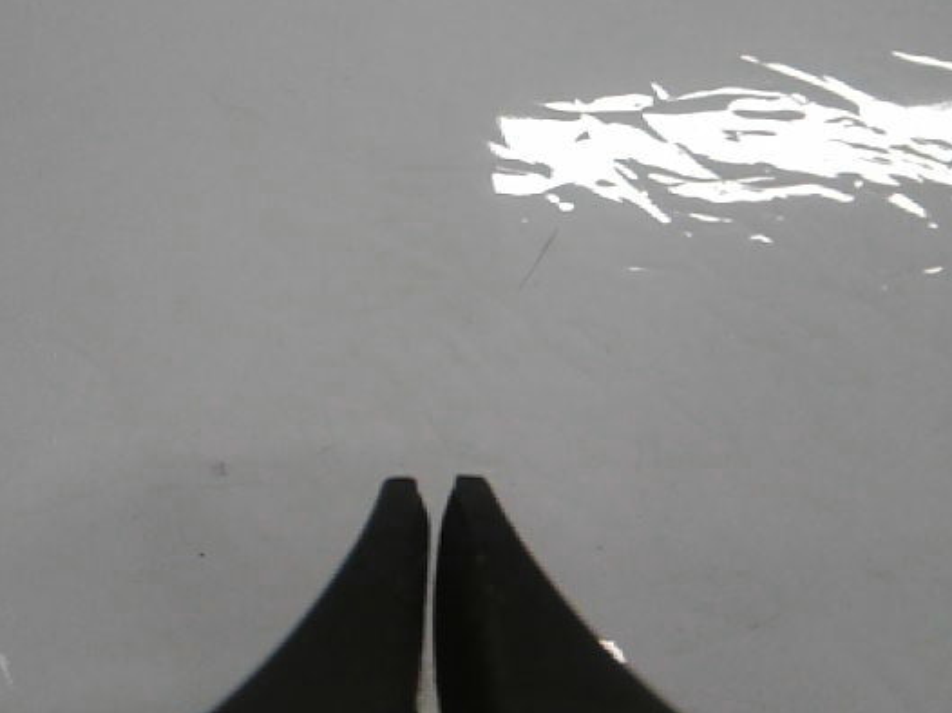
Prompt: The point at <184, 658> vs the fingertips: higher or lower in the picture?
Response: lower

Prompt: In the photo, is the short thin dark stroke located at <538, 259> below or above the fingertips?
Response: above

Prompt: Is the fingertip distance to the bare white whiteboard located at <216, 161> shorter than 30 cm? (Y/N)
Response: Y

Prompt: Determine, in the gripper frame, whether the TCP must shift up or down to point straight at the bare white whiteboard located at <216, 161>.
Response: up

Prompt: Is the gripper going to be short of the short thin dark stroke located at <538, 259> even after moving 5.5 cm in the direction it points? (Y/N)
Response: Y

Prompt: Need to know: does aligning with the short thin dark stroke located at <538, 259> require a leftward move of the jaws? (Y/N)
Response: N

